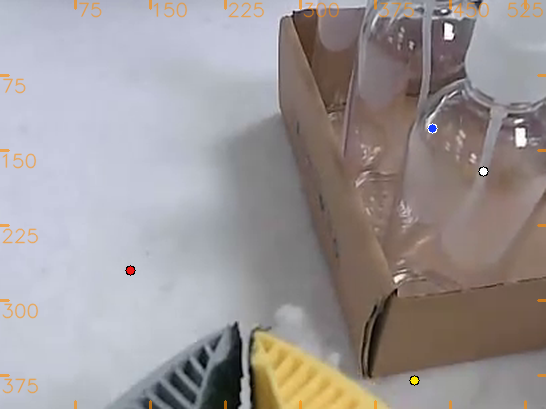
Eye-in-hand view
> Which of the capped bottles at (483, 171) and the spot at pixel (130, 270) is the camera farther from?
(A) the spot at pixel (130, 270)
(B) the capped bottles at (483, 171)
(A) the spot at pixel (130, 270)
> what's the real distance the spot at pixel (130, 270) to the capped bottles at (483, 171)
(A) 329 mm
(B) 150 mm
(B) 150 mm
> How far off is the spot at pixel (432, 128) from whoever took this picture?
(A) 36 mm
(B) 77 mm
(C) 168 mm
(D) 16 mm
(C) 168 mm
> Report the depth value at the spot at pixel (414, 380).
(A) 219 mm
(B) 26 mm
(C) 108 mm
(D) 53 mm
(A) 219 mm
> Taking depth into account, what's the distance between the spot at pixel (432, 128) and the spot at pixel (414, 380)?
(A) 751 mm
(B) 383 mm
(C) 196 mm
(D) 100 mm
(D) 100 mm
